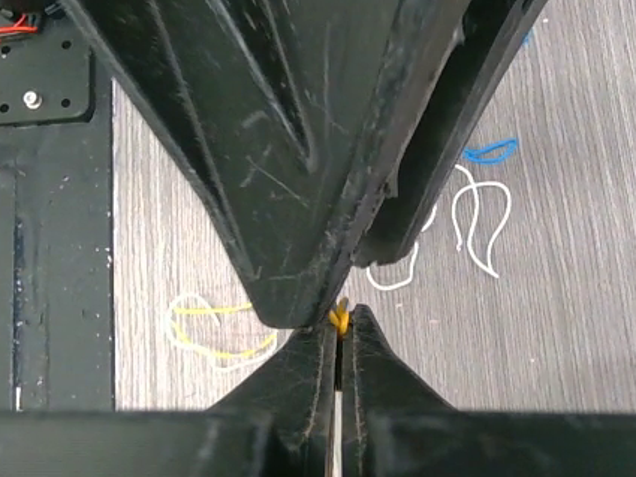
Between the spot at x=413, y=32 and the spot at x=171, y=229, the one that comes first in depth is the spot at x=413, y=32.
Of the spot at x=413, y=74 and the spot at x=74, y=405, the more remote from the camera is the spot at x=74, y=405.
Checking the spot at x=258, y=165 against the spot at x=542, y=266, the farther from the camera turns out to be the spot at x=542, y=266.
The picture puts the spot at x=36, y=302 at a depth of 36.9 centimeters.
